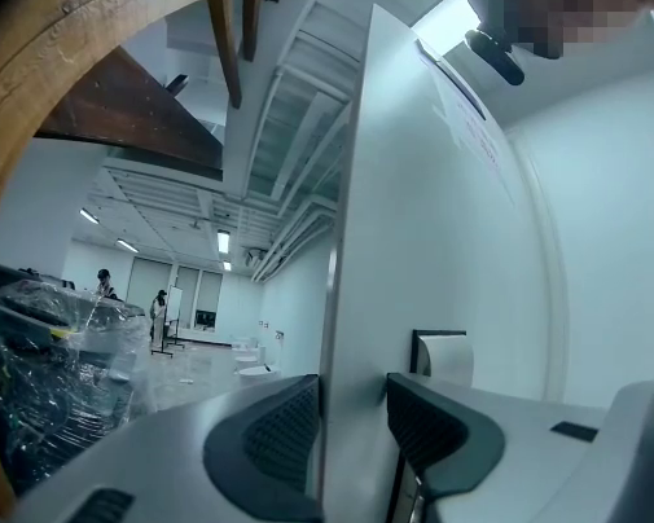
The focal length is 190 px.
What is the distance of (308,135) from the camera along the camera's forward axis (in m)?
1.438

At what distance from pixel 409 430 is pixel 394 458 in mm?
72

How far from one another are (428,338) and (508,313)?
15.9 cm

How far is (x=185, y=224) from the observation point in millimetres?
3012

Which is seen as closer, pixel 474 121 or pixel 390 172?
pixel 390 172

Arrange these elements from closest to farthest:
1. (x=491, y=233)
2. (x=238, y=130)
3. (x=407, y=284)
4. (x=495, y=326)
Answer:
(x=407, y=284), (x=495, y=326), (x=491, y=233), (x=238, y=130)

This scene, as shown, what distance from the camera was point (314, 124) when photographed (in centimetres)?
134.2

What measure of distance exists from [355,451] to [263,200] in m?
2.502

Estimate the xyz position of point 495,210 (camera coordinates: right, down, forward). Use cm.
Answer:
(21.9, -7.4, 20.2)

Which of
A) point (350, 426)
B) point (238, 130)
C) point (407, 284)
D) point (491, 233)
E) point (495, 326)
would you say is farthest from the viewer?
point (238, 130)

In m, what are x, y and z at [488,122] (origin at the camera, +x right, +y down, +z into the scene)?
(0.516, -0.489, 0.454)

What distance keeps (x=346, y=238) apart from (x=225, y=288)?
5.101 m

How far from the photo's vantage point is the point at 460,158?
0.683 feet

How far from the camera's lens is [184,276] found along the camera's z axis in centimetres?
431.0

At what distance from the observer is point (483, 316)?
5.32 inches

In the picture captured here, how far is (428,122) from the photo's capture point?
18.6 cm

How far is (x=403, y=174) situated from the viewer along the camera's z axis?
14.3 centimetres

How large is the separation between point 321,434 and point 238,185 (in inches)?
86.36

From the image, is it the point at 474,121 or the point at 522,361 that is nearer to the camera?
the point at 522,361

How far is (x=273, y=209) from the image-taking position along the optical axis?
7.876ft

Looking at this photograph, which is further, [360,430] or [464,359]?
[464,359]

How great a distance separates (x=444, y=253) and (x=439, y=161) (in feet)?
0.297

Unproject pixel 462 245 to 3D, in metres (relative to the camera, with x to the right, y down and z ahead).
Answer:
(0.112, -0.016, 0.139)
